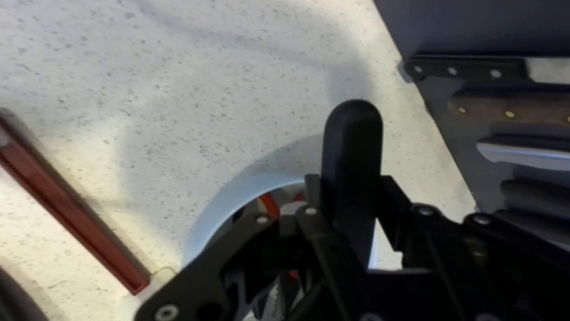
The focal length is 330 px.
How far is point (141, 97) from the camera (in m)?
0.24
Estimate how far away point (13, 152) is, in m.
0.21
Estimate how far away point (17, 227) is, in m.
0.23
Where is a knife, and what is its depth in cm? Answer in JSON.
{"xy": [479, 68], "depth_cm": 27.4}
